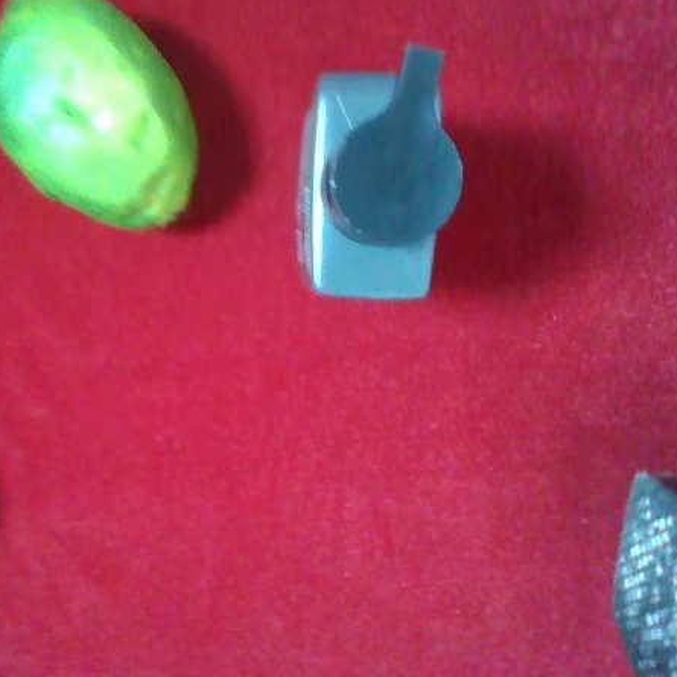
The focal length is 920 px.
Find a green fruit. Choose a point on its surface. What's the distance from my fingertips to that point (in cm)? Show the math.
Where the fingertips would meet: at (260, 543), depth ≈ 12.0 cm
Green fruit: at (82, 102), depth ≈ 29.8 cm
Forward = object depth - fingertip depth = 29.8 - 12.0 = 17.8 cm
Right of the fingertips ≈ -5.3 cm
Down from the fingertips ≈ -9.7 cm
Straight-line distance = √(forward² + right² + down²) = √(17.8² + (-5.3)² + (-9.7)²) = 21.0 cm
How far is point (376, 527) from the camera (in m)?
0.374
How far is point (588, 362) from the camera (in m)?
0.365
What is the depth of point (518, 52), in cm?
35.1
